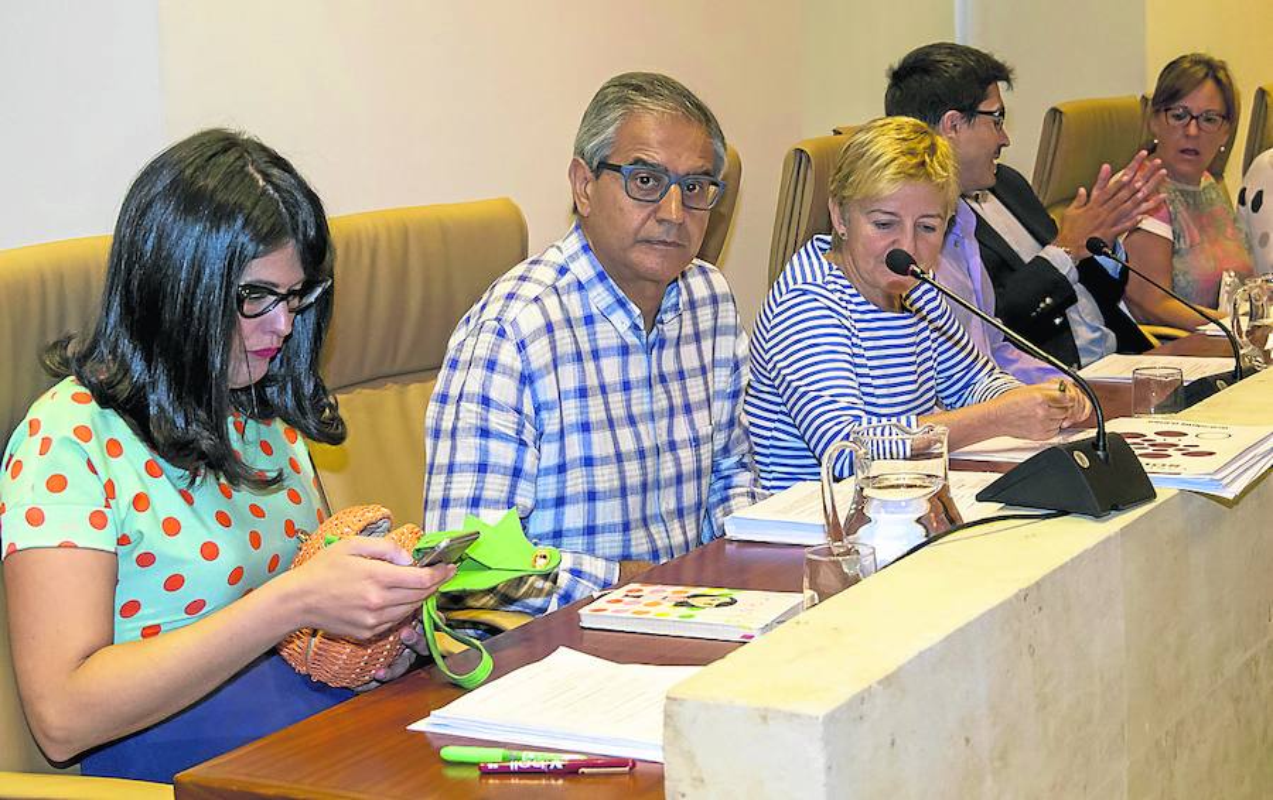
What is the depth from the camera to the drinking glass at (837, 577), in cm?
140.4
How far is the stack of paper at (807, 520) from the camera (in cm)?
189.6
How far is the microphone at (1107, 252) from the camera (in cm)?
242.8
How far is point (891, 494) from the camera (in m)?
1.560
